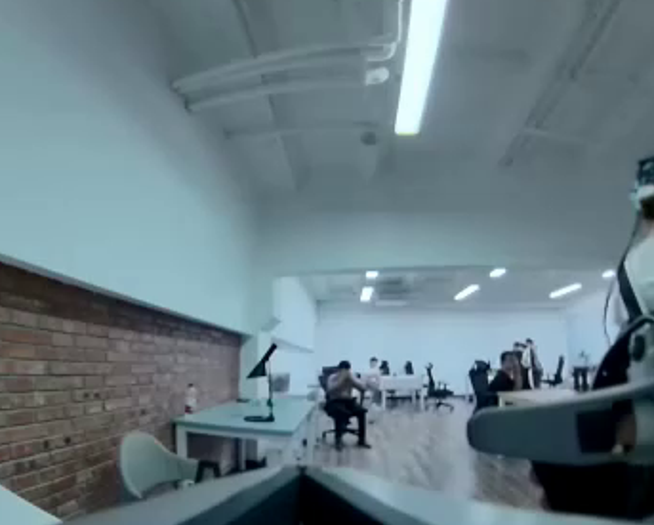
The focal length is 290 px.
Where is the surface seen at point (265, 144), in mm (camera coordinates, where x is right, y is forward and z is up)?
(-559, 2724, 1150)

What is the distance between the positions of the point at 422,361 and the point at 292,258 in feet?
13.190

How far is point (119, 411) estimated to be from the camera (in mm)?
1062

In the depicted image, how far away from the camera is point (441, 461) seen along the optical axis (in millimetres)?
2705

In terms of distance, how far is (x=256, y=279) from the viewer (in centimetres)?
309.7

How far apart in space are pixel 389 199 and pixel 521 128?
159.5cm

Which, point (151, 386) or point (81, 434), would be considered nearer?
point (81, 434)

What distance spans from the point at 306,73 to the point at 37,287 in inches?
77.15

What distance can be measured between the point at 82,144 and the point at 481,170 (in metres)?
3.905

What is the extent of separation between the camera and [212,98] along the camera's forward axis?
1.777m

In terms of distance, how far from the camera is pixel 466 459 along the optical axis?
271.9 cm

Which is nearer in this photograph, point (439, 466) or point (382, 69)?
point (382, 69)

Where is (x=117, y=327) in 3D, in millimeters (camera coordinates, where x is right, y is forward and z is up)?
(-1034, 1175, -281)

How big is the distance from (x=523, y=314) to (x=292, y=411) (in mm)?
6194

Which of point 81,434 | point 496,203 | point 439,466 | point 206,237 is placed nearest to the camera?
point 81,434

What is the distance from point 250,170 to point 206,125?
3.211 feet

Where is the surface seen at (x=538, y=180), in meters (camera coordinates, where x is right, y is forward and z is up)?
(2.730, 3.424, 1.161)

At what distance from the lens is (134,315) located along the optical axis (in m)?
1.319

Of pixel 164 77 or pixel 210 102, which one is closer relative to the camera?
pixel 164 77

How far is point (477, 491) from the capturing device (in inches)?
74.63

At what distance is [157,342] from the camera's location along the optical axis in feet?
4.852

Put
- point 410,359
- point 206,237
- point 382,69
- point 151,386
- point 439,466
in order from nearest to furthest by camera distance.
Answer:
1. point 151,386
2. point 382,69
3. point 206,237
4. point 439,466
5. point 410,359

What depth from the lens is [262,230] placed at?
3341mm
